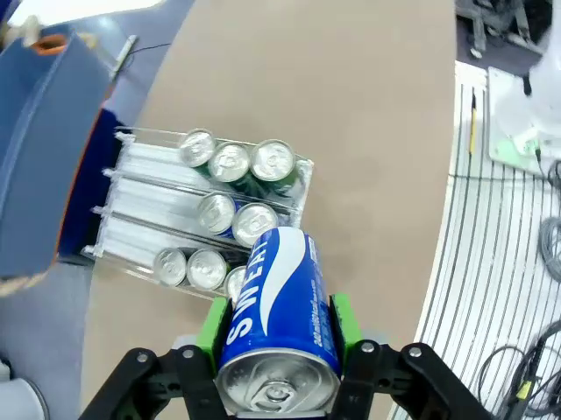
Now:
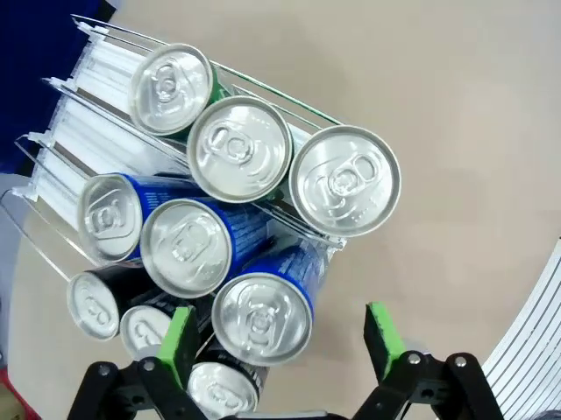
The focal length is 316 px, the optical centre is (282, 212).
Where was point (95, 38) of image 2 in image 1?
[128, 141]
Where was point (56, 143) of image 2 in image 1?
[113, 212]
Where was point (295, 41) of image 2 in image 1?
[249, 118]
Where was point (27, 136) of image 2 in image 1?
[93, 209]
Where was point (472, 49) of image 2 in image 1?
[349, 86]
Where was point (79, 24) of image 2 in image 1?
[116, 134]
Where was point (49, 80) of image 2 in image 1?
[103, 171]
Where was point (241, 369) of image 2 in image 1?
hidden
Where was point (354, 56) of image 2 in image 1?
[282, 116]
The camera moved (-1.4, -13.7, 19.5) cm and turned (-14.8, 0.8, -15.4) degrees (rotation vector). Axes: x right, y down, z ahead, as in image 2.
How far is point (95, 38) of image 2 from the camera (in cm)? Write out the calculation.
Same point in image 1: (128, 141)
Lens distortion: too large to triangulate
Depth by eye: about 30.3 cm
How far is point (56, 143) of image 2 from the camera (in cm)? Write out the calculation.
Same point in image 1: (113, 212)
Lens distortion: too large to triangulate
Depth by eye: about 32.1 cm
